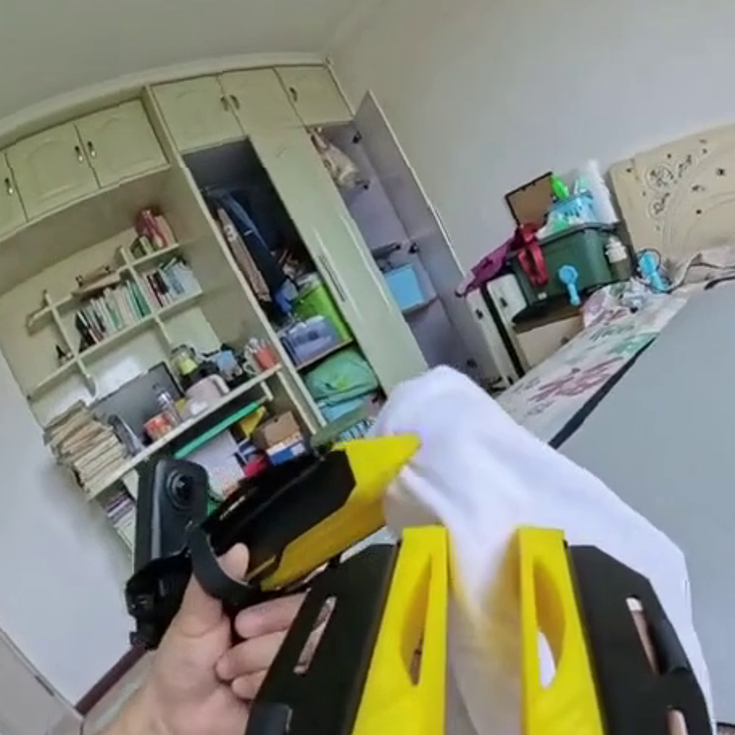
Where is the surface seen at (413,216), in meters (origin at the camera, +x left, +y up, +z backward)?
(-0.362, 1.382, -4.232)

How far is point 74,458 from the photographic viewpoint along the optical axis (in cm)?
271.6

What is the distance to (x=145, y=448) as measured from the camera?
2.913 m

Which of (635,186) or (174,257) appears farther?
(174,257)

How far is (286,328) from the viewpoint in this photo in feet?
12.240

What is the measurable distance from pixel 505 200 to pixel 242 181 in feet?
6.904

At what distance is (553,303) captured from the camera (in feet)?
9.800

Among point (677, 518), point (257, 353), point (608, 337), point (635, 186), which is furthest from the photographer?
point (257, 353)

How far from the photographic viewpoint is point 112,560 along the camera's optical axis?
3.088 metres

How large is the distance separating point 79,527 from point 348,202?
350.0 cm

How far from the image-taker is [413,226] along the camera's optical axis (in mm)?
4271

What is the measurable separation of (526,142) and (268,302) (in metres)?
2.213

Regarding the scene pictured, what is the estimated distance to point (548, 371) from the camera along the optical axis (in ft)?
5.333

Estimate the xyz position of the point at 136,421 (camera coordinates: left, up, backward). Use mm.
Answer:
(1709, -276, -3259)

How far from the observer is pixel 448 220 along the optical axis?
3.967 meters

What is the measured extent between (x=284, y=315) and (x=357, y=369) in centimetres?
72.7

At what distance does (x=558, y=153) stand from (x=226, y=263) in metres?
2.464

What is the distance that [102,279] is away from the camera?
3.387m

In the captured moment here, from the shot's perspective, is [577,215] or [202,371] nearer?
[577,215]

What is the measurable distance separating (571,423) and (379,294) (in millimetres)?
3185

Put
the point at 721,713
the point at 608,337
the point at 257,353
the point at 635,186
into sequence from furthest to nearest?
1. the point at 257,353
2. the point at 635,186
3. the point at 608,337
4. the point at 721,713

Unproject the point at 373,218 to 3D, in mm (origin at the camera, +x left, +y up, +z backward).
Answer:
(-11, 1403, -4395)

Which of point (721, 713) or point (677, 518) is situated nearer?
point (721, 713)
